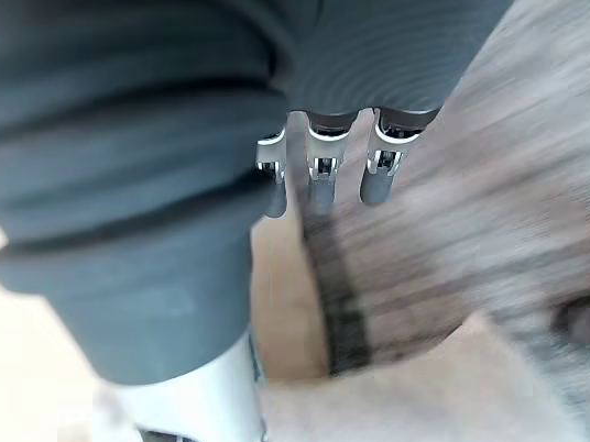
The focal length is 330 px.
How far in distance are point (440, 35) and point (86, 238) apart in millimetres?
77

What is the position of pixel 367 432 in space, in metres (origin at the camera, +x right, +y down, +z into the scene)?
(0.051, 0.149, 0.228)

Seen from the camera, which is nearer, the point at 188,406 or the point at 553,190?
the point at 188,406

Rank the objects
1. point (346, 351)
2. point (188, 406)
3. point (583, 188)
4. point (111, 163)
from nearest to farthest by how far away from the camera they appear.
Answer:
point (111, 163) < point (188, 406) < point (583, 188) < point (346, 351)

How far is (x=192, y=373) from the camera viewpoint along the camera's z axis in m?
0.064

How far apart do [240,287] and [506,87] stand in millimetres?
434

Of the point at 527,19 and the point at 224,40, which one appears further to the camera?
the point at 527,19

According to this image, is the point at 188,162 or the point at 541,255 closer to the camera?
the point at 188,162

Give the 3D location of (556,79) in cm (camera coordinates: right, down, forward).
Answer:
(27.7, -14.9, 35.5)

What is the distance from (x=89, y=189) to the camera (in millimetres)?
46

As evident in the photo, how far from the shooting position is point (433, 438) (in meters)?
0.225

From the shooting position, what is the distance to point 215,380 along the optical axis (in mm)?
67

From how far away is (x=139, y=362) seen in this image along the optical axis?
0.197 ft

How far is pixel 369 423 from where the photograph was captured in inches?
9.16

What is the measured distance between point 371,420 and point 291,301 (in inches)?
8.94

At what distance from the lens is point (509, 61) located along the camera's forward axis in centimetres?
38.5

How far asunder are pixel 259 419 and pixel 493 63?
458mm

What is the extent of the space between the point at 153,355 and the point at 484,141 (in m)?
0.420

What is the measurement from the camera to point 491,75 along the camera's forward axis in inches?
15.46

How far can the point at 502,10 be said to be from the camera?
71mm

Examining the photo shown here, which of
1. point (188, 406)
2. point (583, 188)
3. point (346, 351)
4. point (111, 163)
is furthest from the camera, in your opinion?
point (346, 351)

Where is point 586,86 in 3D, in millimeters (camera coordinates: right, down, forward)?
(296, -137, 339)
